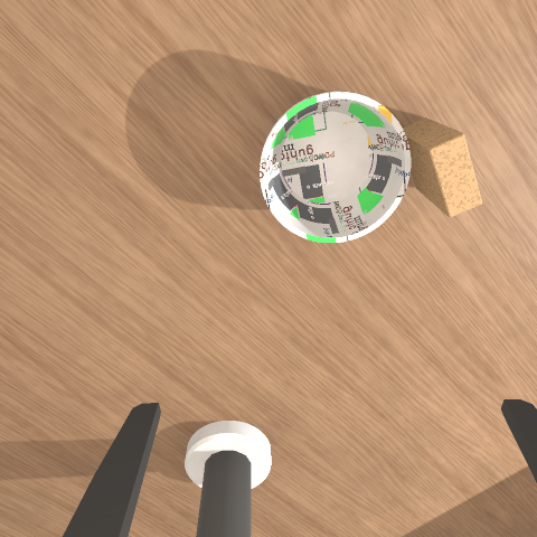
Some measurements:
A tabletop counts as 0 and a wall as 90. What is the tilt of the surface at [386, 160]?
68°

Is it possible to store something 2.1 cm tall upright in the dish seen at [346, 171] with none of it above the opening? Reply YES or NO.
YES

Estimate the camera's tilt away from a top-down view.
26°

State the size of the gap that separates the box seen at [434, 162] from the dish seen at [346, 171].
0.5 cm

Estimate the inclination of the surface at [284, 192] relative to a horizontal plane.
64°

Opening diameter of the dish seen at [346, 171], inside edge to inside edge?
9.7 cm

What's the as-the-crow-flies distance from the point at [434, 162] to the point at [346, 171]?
8.4 cm

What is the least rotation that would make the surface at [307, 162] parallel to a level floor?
0°

